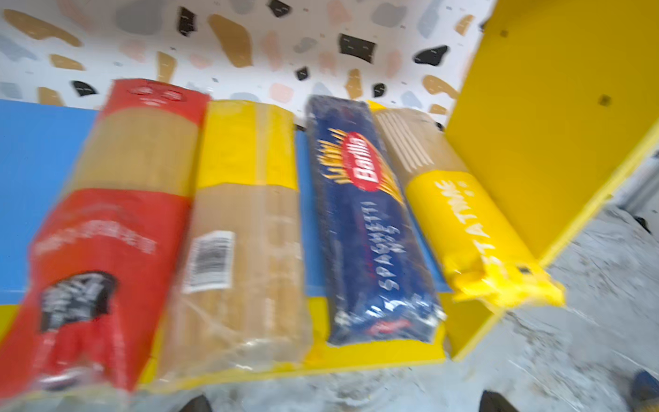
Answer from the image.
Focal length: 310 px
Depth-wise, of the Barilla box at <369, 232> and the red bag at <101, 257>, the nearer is the red bag.
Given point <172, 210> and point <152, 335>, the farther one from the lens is point <172, 210>.
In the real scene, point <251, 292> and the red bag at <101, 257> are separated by 73 mm, point to point.
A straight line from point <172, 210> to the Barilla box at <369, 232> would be 126 mm long.
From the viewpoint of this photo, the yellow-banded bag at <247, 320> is 159 mm away.
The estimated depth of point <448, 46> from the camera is 455 mm.
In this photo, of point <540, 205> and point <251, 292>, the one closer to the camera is point <251, 292>.
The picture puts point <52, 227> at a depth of 178 mm.
